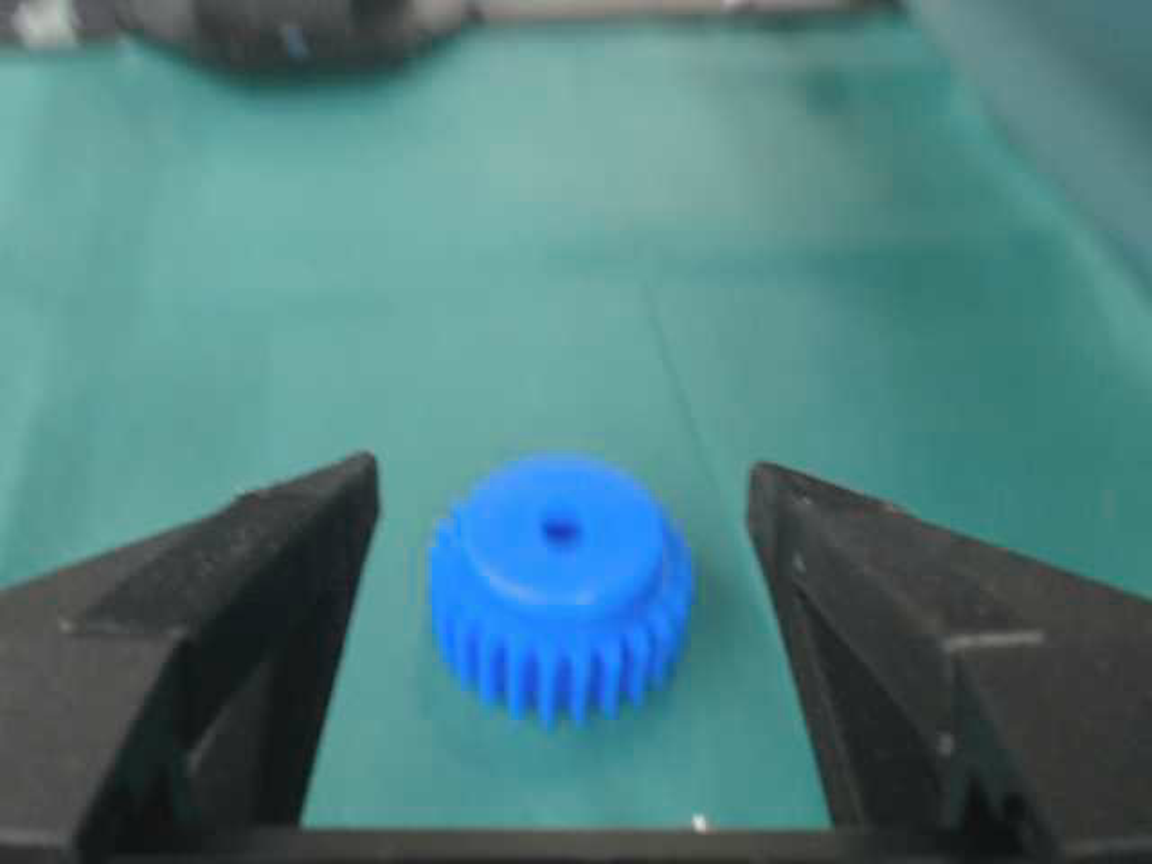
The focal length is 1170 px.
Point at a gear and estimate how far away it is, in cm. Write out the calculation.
Location: (560, 585)
Edges: (427, 590), (693, 590)
Span in pixels = 693 − 427 = 266 px
Actual span ≈ 7.9 cm
Distance = focal length × actual span ÷ span in pixels = 1170 × 7.9 ÷ 266 = 34.7 cm
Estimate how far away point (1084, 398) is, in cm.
45.8
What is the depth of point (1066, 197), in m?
0.556
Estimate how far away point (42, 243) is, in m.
0.508
